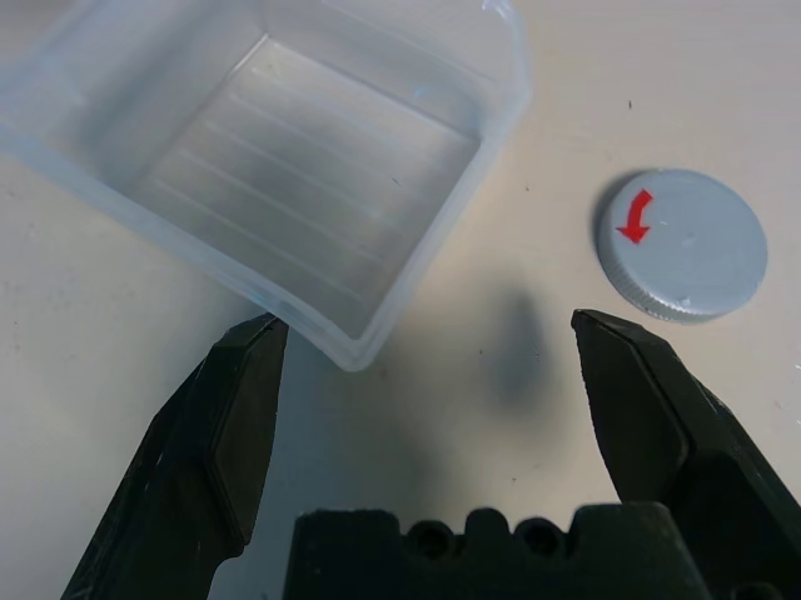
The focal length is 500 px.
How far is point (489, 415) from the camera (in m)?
0.111
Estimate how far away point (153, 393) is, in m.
0.112
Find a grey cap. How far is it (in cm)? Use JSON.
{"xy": [683, 243], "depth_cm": 11.9}
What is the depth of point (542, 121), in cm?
14.0
